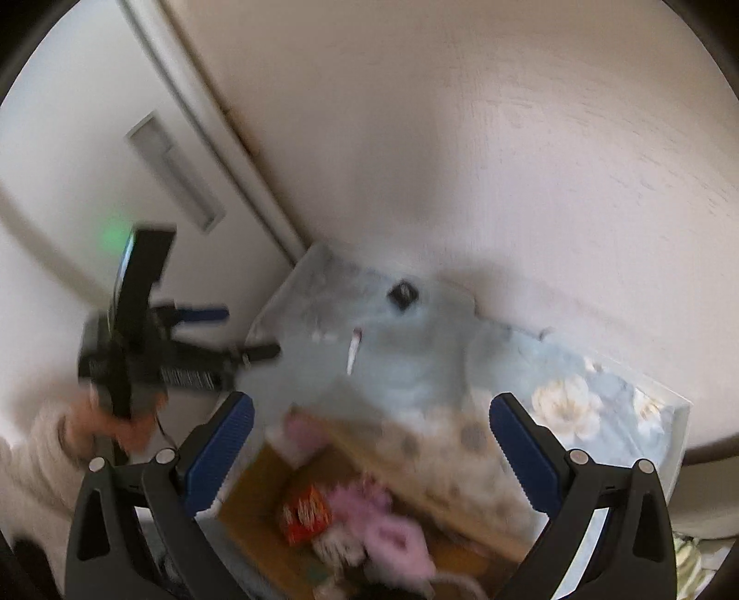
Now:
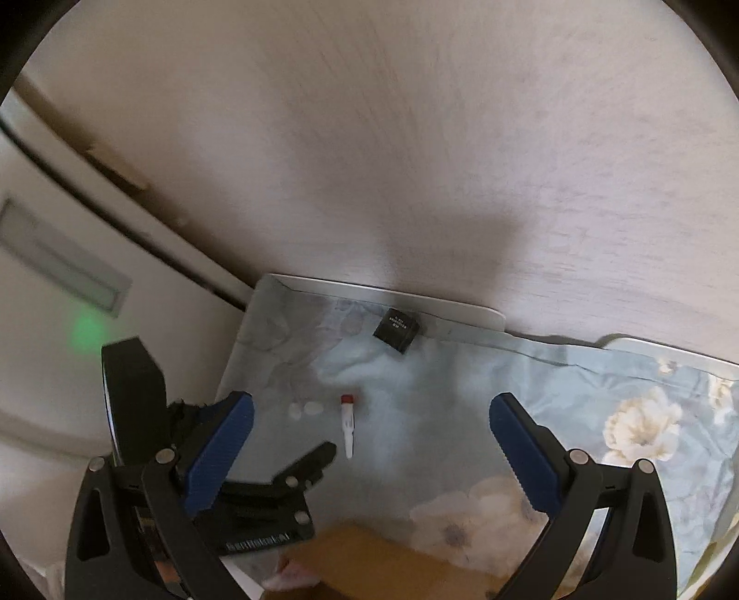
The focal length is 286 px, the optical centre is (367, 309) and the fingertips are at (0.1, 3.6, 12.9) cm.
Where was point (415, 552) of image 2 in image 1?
[378, 454]
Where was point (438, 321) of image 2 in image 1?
[431, 295]
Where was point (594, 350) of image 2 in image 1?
[533, 339]
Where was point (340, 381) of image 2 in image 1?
[355, 322]
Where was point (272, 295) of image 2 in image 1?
[319, 258]
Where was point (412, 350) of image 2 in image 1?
[410, 310]
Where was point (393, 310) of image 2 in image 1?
[403, 281]
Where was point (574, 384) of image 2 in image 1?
[514, 357]
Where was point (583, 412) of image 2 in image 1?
[519, 379]
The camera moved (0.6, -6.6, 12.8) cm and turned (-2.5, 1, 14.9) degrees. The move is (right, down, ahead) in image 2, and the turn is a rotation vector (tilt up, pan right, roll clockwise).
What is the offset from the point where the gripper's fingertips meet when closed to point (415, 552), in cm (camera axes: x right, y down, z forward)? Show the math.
In image 1: (378, 454)
Lens distortion: too large to triangulate
Depth ≈ 18.0 cm
Right of the camera ≈ 4.2 cm
Down from the camera ≈ 21.3 cm
From the fingertips = (right, down, depth) - fingertips = (4.2, 21.3, 18.0) - (0.1, 3.6, 12.9) = (4.1, 17.7, 5.1) cm
Between the fingers? no
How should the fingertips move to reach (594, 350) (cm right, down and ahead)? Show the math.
In image 1: (533, 339)
Lens distortion: too large to triangulate
Depth ≈ 19.0 cm
Right of the camera ≈ 19.8 cm
Down from the camera ≈ 3.6 cm
From the fingertips = (right, down, depth) - fingertips = (19.8, 3.6, 19.0) - (0.1, 3.6, 12.9) = (19.7, 0.0, 6.1) cm
Between the fingers? no
